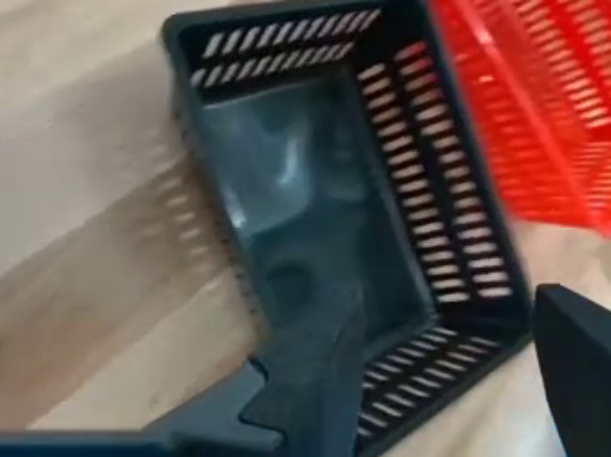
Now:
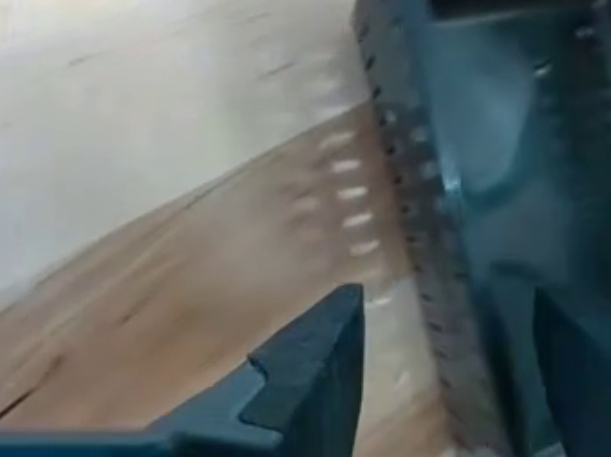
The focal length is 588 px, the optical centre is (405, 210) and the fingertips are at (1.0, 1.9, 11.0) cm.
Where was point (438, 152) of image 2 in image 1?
[225, 191]
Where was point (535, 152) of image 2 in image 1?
[307, 177]
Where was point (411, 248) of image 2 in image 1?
[226, 247]
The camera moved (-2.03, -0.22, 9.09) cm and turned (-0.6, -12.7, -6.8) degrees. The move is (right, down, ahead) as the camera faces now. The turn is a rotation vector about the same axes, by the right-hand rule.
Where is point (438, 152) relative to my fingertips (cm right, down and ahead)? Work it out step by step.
Match in image 1: (225, 191)
Lens distortion: small
With the camera's turn undone = (225, 191) rotated by (0.6, 12.7, 6.8) degrees = (364, 173)
Disparity in x = 364 − 438 = -74 px
Pixels from centre = 364 − 405 = -41 px
Depth = (focal length × move right − pixels from centre × move ahead) ÷ disparity = (588 × (-2.03) − (-41) × 9.09) ÷ (-74) = (-1193.64 − (-372.69)) ÷ (-74) = -820.95 ÷ (-74) = 11.1 cm
Right of the camera = (x − centre x) × depth ÷ focal length = (438 − 405) × 11.1 ÷ 588 = 0.6 cm
Down from the camera = (y − centre y) × depth ÷ focal length = (152 − 210) × 11.1 ÷ 588 = -1.1 cm
From the fingertips = (right, down, depth) − fingertips = (0.6, -1.1, 11.1) − (1.0, 1.9, 11.0) = (-0.4, -3.0, 0.1) cm
Is that point where the fingertips would close? no
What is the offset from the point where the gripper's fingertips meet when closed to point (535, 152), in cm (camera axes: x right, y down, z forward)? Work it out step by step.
Match in image 1: (307, 177)
Lens distortion: small
With the camera's turn undone = (307, 177) rotated by (0.6, 12.7, 6.8) degrees = (443, 168)
Disparity in x = 443 − 535 = -92 px
Pixels from centre = 443 − 405 = 38 px
Depth = (focal length × move right − pixels from centre × move ahead) ÷ disparity = (588 × (-2.03) − 38 × 9.09) ÷ (-92) = (-1193.64 − 345.42) ÷ (-92) = -1539.06 ÷ (-92) = 16.7 cm
Right of the camera = (x − centre x) × depth ÷ focal length = (535 − 405) × 16.7 ÷ 588 = 3.7 cm
Down from the camera = (y − centre y) × depth ÷ focal length = (152 − 210) × 16.7 ÷ 588 = -1.6 cm
From the fingertips = (right, down, depth) − fingertips = (3.7, -1.6, 16.7) − (1.0, 1.9, 11.0) = (2.7, -3.5, 5.7) cm
Is that point where the fingertips would close? no
